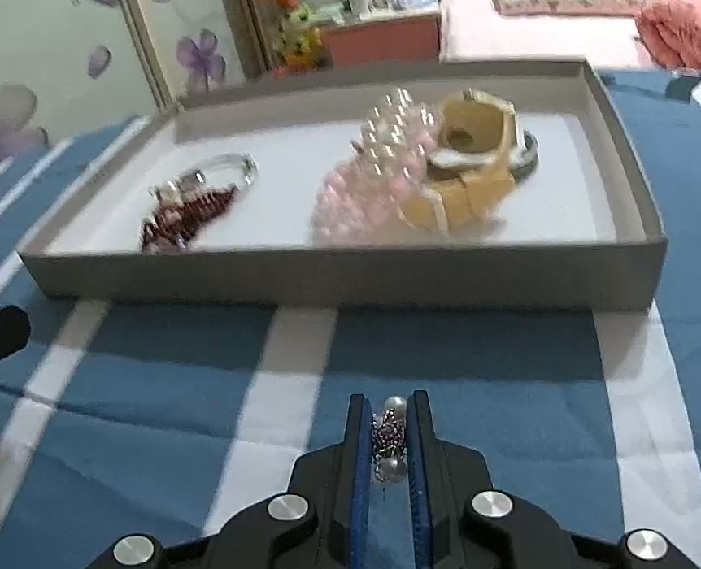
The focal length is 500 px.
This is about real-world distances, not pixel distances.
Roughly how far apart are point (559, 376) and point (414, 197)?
9.9 centimetres

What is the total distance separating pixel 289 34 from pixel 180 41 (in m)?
0.53

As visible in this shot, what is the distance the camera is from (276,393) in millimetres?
184

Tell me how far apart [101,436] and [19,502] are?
0.170 feet

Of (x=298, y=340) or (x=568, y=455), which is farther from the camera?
(x=298, y=340)

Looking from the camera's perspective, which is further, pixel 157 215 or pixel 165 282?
pixel 157 215

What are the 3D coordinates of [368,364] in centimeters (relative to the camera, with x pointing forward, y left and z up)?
(18.5, -0.7, -3.0)

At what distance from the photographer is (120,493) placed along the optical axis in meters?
0.16

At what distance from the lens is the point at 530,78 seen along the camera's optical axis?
308 mm

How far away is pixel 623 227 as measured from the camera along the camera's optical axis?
0.20 metres

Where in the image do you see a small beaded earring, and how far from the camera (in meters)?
[391,443], 0.119 meters

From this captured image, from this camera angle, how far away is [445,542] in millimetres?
68

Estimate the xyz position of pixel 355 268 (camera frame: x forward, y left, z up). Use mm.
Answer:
(189, -2, 6)

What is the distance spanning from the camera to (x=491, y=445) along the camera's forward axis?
0.15 metres

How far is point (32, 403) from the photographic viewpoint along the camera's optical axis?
20.7 cm

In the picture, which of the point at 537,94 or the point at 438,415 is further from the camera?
the point at 537,94

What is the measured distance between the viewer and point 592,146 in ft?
0.85
